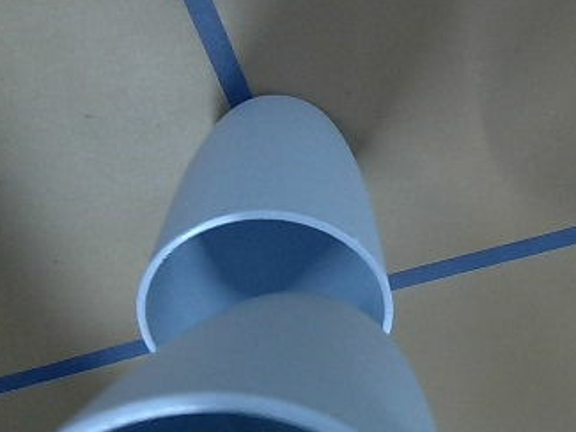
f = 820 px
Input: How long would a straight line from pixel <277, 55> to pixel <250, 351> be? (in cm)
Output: 19.7 cm
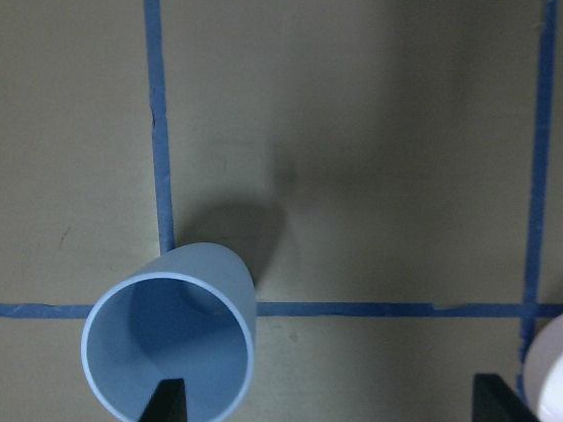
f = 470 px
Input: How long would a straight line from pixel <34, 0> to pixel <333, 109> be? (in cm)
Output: 19.1 cm
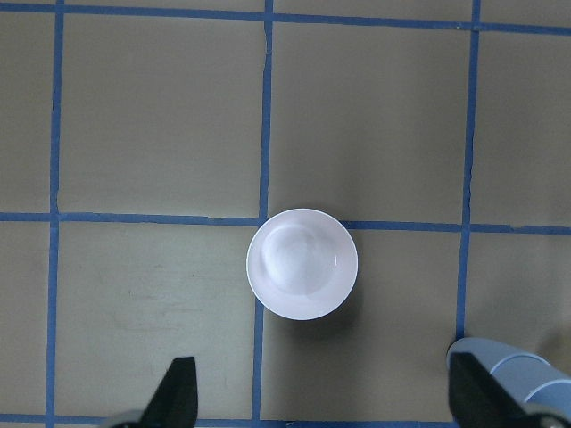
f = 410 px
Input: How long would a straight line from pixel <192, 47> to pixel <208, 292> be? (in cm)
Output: 28.6 cm
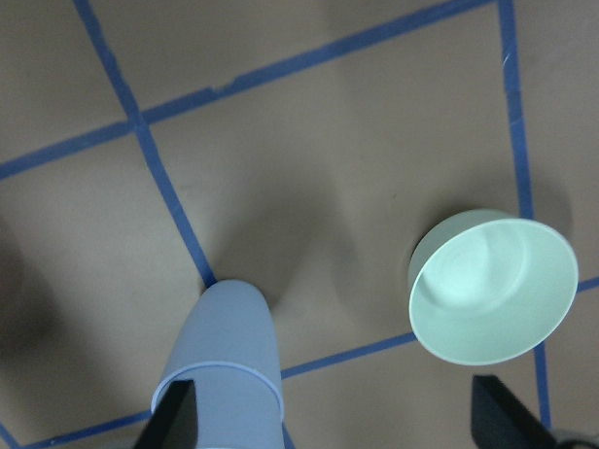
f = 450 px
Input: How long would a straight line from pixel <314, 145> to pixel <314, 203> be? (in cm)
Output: 4.3 cm
